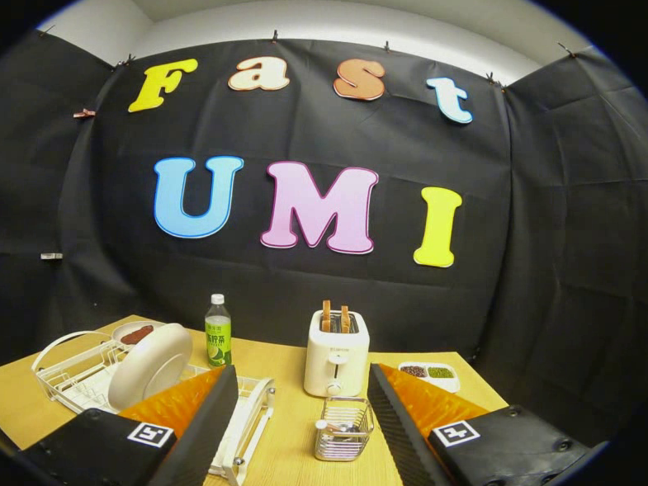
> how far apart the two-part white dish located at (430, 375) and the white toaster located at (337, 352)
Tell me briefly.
Roughly 306 mm.
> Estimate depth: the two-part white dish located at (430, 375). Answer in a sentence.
The depth is 566 mm.
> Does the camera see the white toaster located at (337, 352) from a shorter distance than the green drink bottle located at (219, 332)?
yes
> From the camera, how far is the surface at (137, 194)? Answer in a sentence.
That's 786 mm.
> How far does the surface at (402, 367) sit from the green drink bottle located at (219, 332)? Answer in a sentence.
I'd say 469 mm.
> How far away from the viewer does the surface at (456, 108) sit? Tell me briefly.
885 mm.
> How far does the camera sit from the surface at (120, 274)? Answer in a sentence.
It's about 801 mm away.
